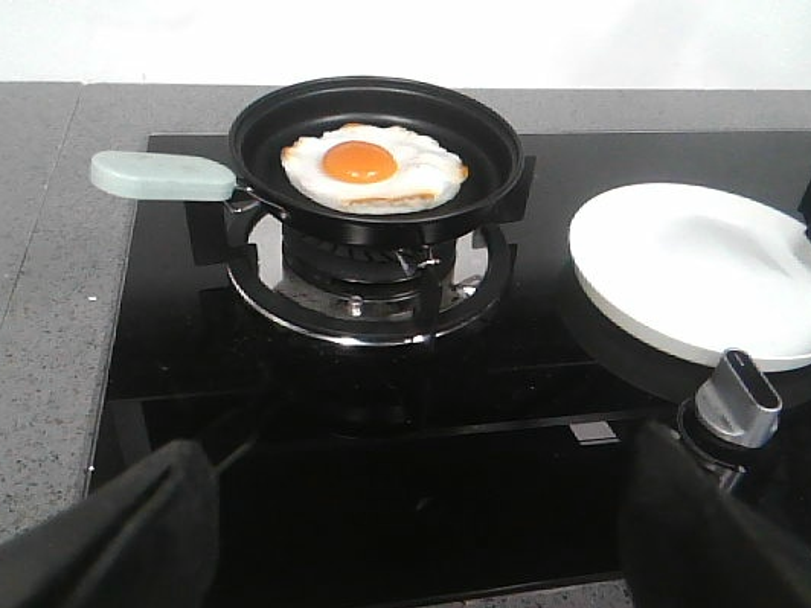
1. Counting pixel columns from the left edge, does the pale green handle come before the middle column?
yes
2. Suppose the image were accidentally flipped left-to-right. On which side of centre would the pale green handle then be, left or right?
right
